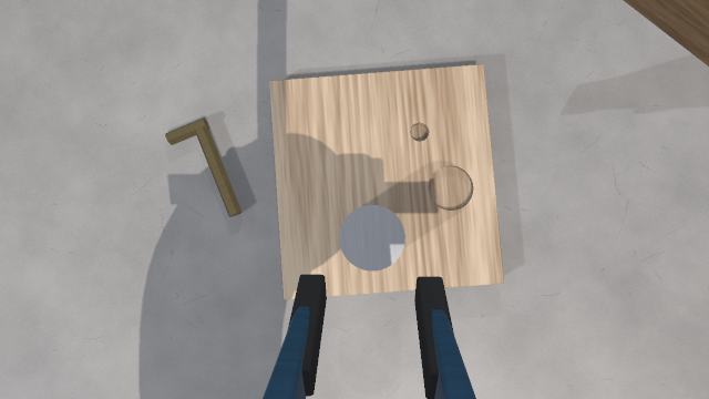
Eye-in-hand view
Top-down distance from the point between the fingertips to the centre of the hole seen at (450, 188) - 61 mm
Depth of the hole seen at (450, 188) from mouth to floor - 3 mm
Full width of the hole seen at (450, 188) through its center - 25 mm
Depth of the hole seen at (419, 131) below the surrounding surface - 5 mm
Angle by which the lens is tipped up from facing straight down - 3°
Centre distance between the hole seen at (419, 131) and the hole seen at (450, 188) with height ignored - 35 mm
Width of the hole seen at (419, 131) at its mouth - 10 mm
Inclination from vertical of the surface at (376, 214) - 90°
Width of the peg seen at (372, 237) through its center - 32 mm
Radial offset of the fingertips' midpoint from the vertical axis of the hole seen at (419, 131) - 77 mm
